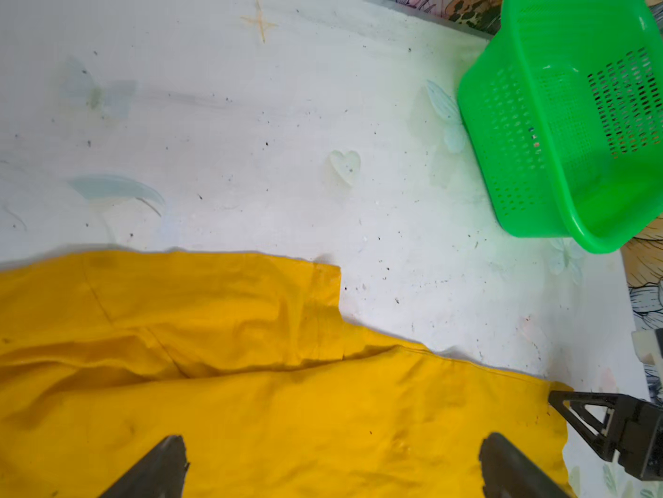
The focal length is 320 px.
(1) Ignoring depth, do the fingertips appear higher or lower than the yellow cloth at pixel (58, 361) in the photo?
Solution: lower
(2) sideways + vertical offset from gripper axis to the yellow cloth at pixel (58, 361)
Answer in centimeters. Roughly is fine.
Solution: 16 centimeters to the left, then 4 centimeters down
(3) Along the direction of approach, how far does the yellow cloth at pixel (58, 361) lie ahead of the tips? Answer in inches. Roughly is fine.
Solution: 3 inches
